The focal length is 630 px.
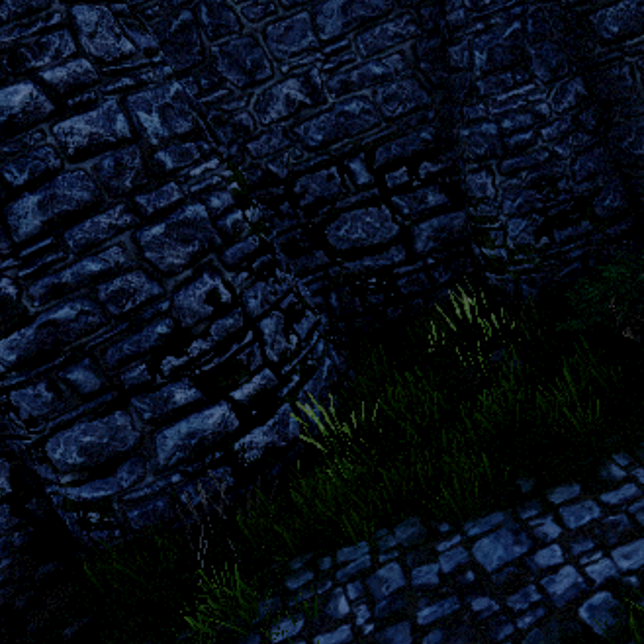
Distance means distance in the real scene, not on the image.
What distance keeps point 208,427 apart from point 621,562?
195 inches

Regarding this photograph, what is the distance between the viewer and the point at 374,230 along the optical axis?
10.6 metres

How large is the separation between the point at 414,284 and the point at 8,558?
703 cm

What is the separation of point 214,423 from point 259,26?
19.5 feet

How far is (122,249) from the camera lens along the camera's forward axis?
24.4ft

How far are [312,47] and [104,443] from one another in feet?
20.7

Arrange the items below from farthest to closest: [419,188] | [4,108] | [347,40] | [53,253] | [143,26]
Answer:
[419,188] → [347,40] → [143,26] → [53,253] → [4,108]

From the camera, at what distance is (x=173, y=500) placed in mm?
8184

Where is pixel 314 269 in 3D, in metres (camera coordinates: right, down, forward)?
(-0.08, -0.96, 11.06)

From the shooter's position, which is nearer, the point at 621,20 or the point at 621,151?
the point at 621,20

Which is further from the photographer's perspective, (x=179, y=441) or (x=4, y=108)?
(x=179, y=441)

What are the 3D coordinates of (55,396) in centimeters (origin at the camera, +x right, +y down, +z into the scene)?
(-306, 84, 800)

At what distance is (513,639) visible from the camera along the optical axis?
4671 millimetres

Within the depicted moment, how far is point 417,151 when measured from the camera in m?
9.90

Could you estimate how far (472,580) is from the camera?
210 inches

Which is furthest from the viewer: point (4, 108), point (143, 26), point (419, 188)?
point (419, 188)

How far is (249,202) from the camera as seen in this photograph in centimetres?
864

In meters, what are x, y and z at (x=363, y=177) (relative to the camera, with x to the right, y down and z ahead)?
(0.72, -2.42, 10.23)

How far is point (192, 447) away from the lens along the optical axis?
317 inches

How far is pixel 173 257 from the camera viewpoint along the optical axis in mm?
7607

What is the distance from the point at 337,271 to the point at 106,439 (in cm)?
465

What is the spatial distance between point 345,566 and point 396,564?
21.4 inches
